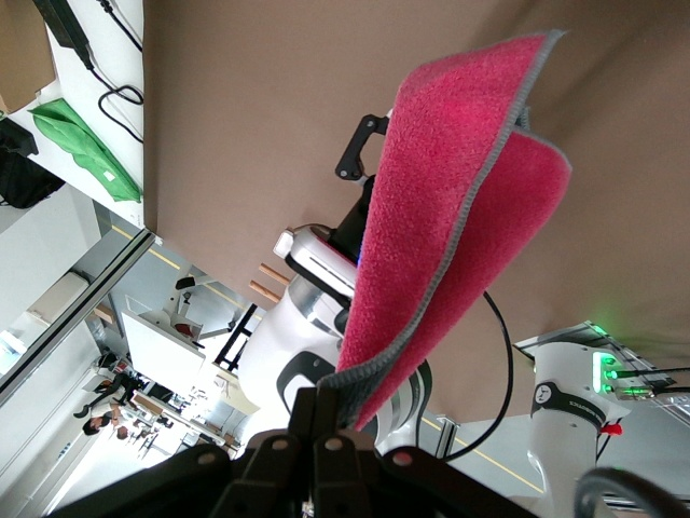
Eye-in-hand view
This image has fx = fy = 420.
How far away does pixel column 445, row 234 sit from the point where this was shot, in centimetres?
Around 17.9 centimetres
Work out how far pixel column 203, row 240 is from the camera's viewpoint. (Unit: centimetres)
Around 123.2 centimetres
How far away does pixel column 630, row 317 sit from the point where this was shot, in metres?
Around 0.737 metres
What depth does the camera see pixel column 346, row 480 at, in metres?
Around 0.098 metres
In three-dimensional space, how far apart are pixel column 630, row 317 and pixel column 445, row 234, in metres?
Around 0.733 metres
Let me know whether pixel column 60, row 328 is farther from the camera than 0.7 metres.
Yes
